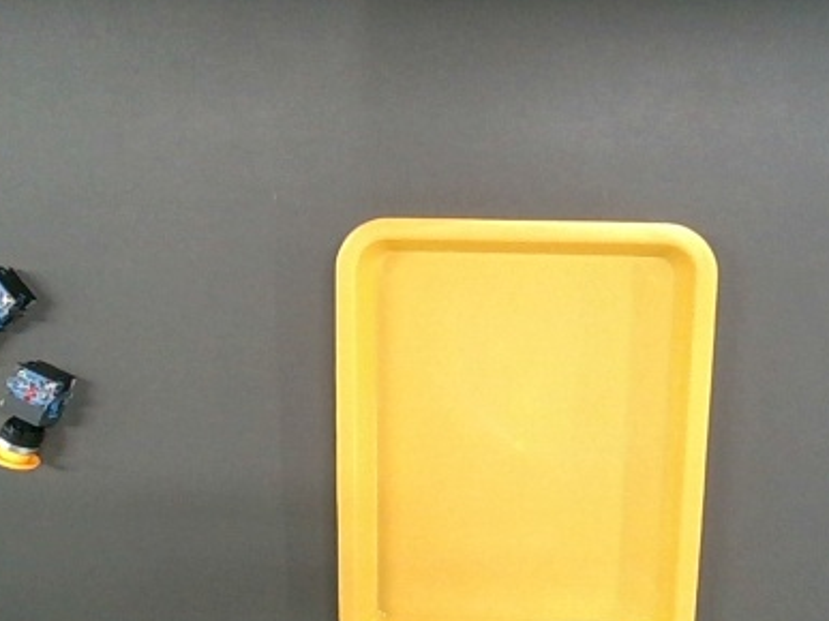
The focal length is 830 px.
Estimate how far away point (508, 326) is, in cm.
61.4
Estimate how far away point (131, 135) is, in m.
0.614
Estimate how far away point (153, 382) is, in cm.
64.2
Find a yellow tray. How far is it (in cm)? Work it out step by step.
Position in the image: (525, 448)
Edges: (335, 442), (708, 451)
Span in pixels = √((708 − 335)² + (451 − 442)²) = 373 px
True span ≈ 27.0 cm
Depth = focal length × true span ÷ span in pixels = 830 × 27.0 ÷ 373 = 60.1 cm
